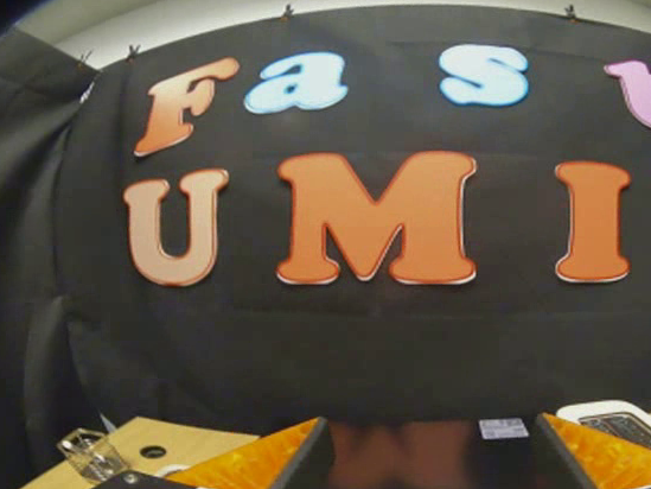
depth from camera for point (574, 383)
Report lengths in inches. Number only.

23.4

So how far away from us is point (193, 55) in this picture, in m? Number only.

0.882

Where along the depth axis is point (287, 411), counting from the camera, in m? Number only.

0.751

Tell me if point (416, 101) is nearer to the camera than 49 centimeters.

no

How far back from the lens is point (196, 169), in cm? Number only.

83.4

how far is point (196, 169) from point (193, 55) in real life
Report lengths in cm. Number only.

39.5

